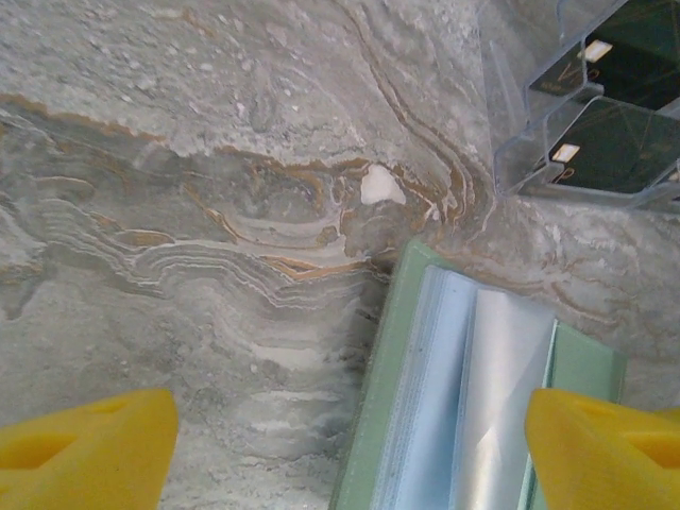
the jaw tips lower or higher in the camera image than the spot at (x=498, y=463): higher
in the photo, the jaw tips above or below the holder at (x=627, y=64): below
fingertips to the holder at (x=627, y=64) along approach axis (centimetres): 13
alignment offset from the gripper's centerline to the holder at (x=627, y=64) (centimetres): 12 right; 7 up
